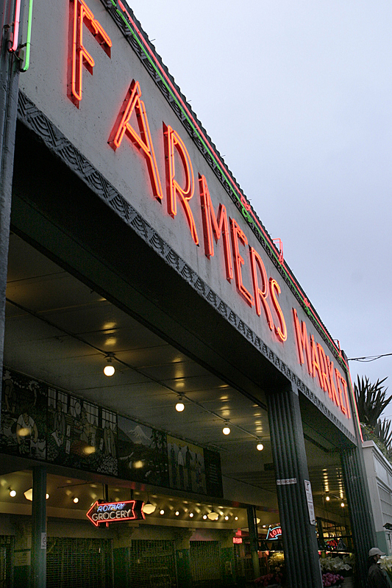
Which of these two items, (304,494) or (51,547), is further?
(51,547)

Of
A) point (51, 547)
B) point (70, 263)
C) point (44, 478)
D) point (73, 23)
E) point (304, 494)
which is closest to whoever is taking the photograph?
point (73, 23)

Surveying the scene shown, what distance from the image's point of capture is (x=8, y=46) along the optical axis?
346 centimetres

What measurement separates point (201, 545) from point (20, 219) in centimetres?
2487

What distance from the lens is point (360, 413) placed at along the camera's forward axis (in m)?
31.0

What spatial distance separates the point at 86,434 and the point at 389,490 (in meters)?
13.8

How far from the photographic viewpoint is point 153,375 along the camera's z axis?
36.7ft

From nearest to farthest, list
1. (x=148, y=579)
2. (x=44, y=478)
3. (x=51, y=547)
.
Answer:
(x=44, y=478) → (x=51, y=547) → (x=148, y=579)

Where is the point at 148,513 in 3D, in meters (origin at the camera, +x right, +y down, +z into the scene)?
(-1.55, 7.11, 18.45)

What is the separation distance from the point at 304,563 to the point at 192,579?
17.1 m

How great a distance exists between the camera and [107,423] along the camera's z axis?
41.9ft

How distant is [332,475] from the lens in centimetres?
2330

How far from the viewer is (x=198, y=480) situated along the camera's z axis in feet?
54.1

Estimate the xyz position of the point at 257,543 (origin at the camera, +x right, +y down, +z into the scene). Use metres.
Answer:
(3.07, 12.41, 28.31)

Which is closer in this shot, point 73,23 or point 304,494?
point 73,23

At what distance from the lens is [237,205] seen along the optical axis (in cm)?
912

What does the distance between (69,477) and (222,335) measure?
7.55m

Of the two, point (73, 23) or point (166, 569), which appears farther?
point (166, 569)

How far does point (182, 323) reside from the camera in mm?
7484

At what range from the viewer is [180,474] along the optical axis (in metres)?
15.4

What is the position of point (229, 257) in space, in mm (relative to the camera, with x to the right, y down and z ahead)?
(466, -512, 8016)

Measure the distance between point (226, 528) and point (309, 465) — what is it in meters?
9.25

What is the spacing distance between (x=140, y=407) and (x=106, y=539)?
8224 millimetres
